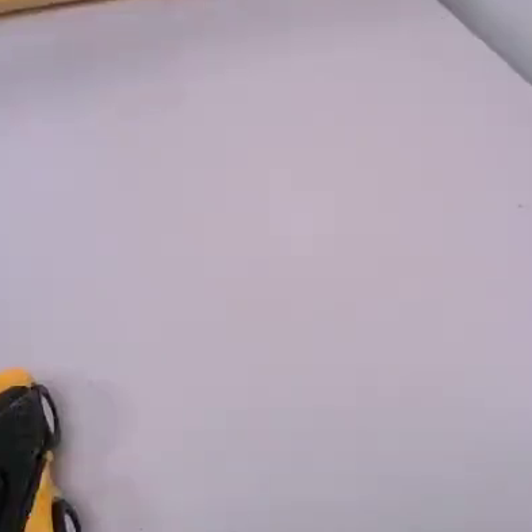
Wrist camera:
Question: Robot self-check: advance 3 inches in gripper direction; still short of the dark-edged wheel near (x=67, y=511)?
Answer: no

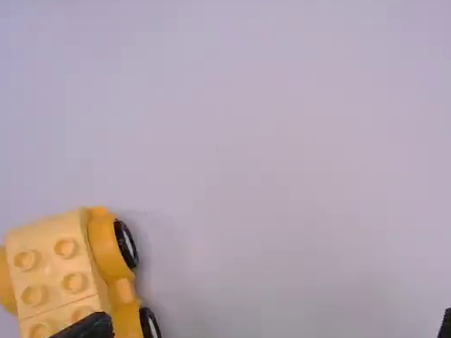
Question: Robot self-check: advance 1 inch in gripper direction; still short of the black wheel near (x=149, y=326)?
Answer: yes

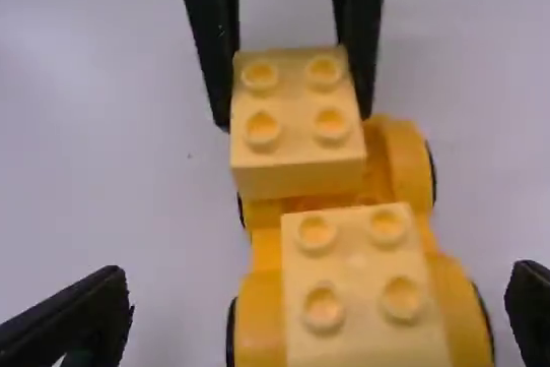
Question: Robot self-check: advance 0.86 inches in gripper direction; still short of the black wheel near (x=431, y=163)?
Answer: yes

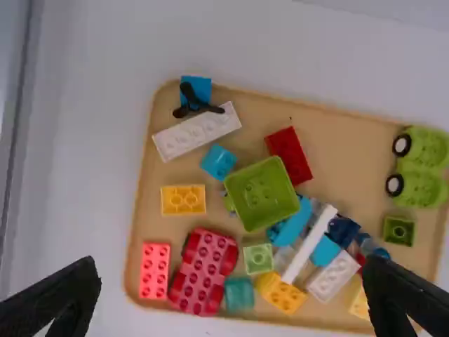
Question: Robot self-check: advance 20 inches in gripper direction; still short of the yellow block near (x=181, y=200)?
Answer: no

